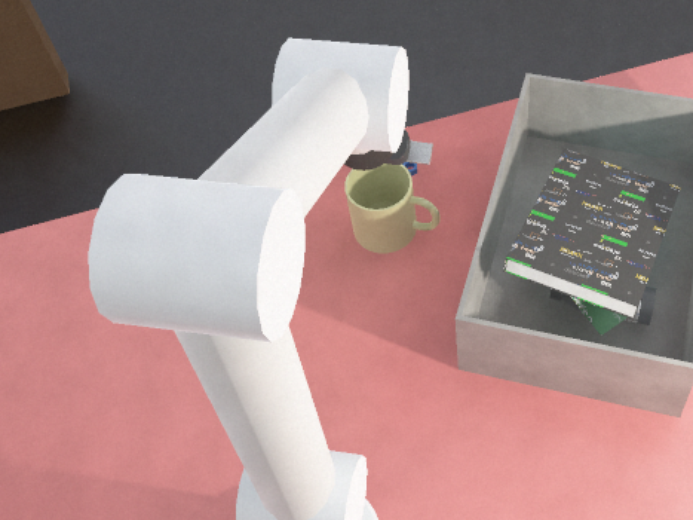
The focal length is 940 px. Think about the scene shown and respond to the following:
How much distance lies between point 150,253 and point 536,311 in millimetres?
697

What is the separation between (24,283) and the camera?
126.4 centimetres

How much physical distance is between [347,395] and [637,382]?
1.095 feet

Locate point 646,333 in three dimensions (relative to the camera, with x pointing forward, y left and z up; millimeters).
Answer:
(1100, -360, -89)

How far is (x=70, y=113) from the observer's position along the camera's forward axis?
2332 mm

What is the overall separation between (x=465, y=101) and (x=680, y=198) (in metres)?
1.053

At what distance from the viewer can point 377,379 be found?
3.668ft

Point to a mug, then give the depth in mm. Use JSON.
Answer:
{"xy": [391, 222], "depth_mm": 1163}

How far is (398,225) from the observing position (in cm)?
117.4

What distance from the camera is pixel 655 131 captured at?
1.203 metres

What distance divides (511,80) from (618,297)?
1316 millimetres

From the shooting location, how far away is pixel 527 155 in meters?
1.274

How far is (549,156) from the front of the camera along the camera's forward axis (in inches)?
49.90

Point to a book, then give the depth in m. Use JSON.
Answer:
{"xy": [594, 232], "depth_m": 1.066}

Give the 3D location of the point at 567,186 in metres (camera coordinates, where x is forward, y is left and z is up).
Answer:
(1.122, -0.270, 0.089)

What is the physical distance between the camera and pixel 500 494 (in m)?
1.022

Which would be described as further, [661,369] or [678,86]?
[678,86]
